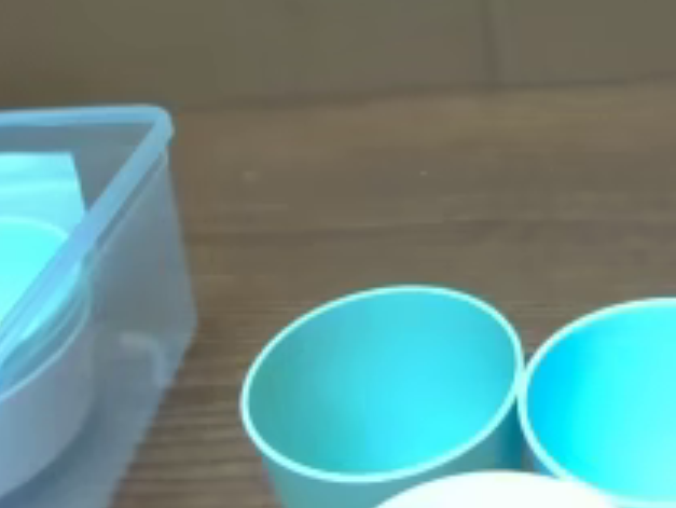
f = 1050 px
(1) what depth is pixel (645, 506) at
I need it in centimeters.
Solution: roughly 22.9 cm
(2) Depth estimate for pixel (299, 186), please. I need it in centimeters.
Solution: roughly 57.1 cm
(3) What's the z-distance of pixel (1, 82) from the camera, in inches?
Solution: roughly 28.1 in
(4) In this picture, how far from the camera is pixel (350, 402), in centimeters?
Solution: roughly 32.3 cm
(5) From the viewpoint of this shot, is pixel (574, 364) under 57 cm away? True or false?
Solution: true
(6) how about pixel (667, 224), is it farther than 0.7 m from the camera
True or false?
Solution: false
